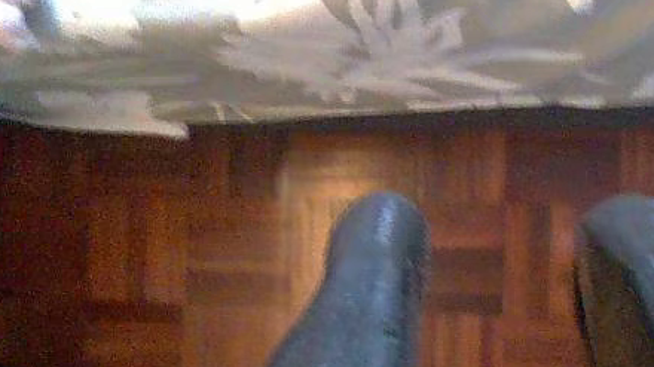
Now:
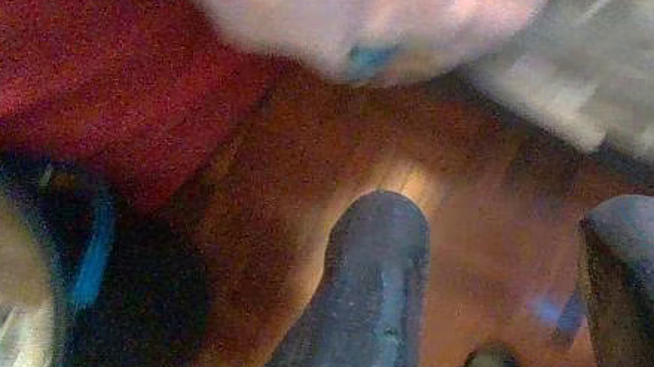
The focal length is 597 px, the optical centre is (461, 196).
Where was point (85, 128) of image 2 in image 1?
out of view
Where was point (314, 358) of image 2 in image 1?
on the gripper
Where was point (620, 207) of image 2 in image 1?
on the gripper
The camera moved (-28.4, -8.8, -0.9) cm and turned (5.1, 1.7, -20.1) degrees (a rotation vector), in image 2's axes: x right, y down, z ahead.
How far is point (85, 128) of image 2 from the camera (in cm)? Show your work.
Same point in image 1: out of view, so can't triangulate
Estimated depth ~ 47.4 cm
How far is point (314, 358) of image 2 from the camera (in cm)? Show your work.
Same point in image 1: it moves with the camera, so can't triangulate
Estimated depth ~ 6.2 cm
